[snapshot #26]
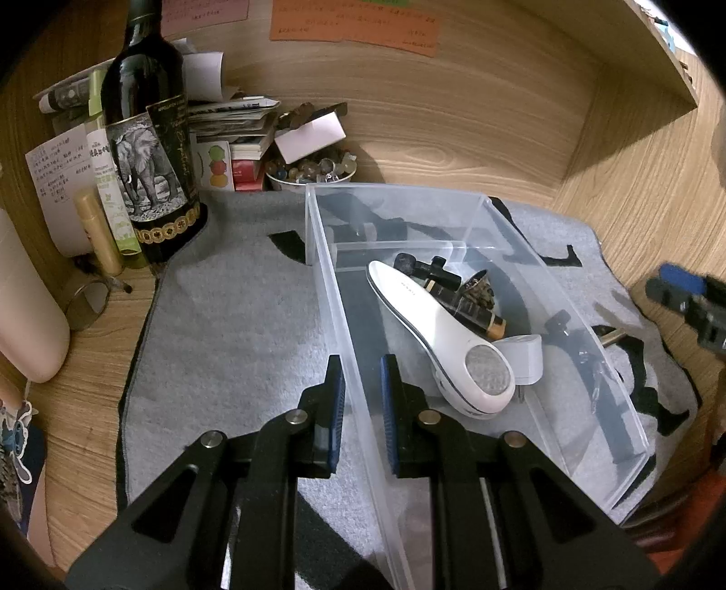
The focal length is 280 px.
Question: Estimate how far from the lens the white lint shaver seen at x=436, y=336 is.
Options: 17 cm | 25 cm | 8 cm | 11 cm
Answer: 17 cm

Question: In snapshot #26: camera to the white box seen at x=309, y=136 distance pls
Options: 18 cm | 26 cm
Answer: 26 cm

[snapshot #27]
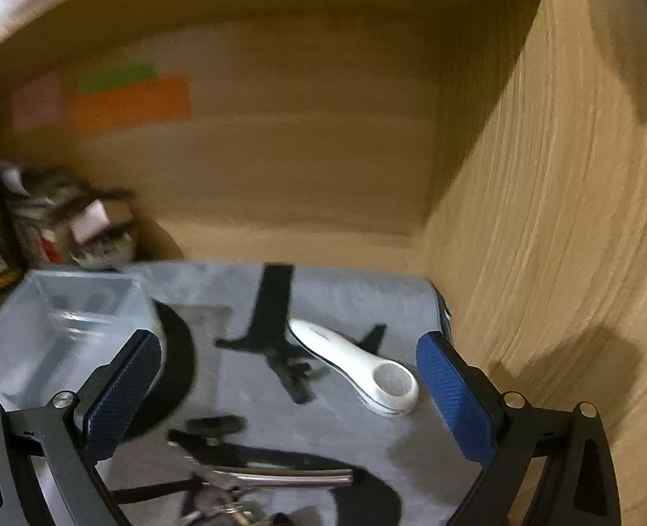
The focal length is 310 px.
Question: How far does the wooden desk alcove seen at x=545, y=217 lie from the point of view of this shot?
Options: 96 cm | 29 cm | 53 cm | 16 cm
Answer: 16 cm

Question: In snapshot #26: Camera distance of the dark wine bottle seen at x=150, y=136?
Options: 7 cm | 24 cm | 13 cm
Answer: 13 cm

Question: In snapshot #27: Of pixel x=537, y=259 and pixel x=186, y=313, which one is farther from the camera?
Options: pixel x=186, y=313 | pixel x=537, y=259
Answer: pixel x=186, y=313

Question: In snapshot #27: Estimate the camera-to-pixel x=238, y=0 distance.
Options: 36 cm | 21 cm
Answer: 21 cm

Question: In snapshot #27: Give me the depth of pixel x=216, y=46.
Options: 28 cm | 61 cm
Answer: 28 cm

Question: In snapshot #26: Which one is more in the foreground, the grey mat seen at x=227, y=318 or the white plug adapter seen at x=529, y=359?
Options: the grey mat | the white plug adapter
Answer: the white plug adapter

